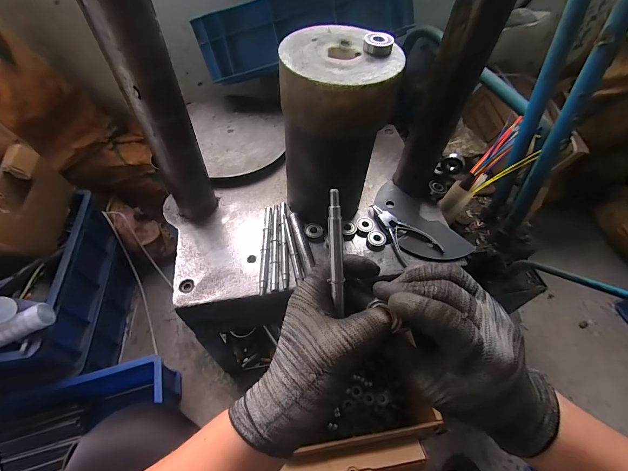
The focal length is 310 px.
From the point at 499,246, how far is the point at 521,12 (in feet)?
2.462

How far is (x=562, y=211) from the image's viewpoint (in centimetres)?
114.0

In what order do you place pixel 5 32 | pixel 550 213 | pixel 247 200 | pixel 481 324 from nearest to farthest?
pixel 481 324, pixel 247 200, pixel 5 32, pixel 550 213

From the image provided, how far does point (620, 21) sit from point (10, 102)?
3.643 feet

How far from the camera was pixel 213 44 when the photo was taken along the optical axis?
2.011ft

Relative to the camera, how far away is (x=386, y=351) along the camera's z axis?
0.260 meters

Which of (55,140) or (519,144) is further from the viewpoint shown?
(55,140)

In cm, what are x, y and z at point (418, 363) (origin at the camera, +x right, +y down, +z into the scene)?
(8.2, 10.1, 24.0)

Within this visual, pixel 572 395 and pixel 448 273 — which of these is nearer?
pixel 448 273

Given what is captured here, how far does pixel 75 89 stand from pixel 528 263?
3.806ft

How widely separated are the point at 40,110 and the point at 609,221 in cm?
178.3

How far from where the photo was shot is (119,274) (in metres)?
0.850

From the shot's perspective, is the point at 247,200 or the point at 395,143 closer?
the point at 247,200

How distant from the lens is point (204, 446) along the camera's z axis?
0.225 meters

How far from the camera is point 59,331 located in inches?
24.08

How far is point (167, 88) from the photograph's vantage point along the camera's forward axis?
0.361 meters

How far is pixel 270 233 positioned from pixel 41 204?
0.525 meters

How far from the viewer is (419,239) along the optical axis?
20.02 inches

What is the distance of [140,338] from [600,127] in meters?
1.532

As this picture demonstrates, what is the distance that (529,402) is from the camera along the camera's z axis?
0.227 metres

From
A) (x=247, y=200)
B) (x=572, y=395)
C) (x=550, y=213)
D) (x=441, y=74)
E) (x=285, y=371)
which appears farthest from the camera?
(x=550, y=213)

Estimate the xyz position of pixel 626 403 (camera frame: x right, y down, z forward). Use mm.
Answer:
(841, 454, 823)

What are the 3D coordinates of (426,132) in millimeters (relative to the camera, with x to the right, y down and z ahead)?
(179, -165, 486)
